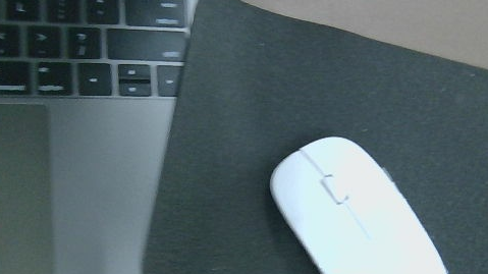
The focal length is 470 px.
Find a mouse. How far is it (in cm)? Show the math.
Pixel: (359, 229)
Endpoints: (317, 267), (410, 205)
Size in the image = √((410 - 317)² + (267 - 205)²) = 112 px
Physical size ≈ 5.8 cm
Distance = focal length × physical size / size in the image = 470 × 5.8 / 112 = 24.3 cm
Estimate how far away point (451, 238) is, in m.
0.270
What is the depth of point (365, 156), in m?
0.250
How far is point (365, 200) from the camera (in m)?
0.241
